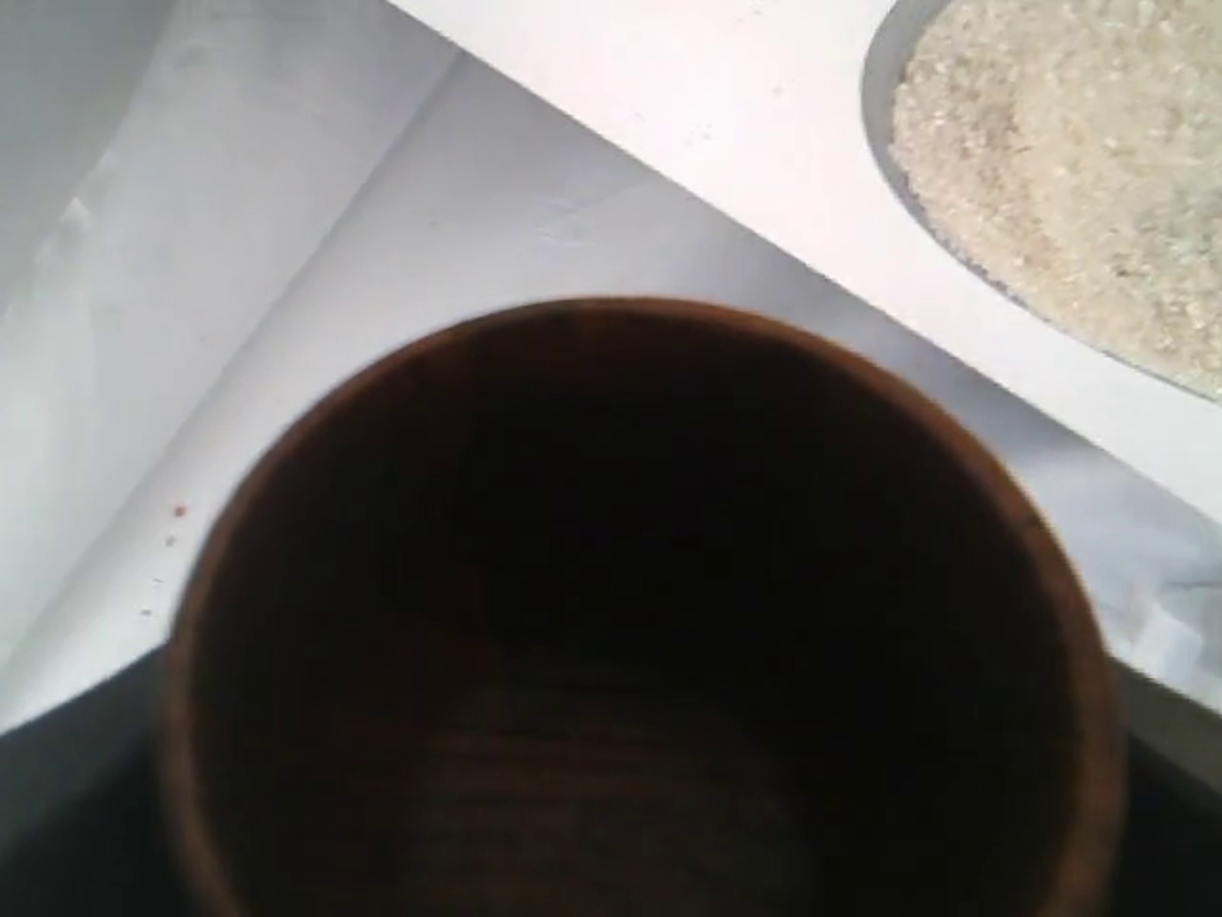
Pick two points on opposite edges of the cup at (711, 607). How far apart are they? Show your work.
True size ≈ 7.0 cm
Edges: (182, 605), (1089, 609)
Apparent size = √((1089 − 182)² + (609 − 605)²) = 907 px
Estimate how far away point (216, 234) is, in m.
0.645
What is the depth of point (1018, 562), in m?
0.077
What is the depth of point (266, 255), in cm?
66.5
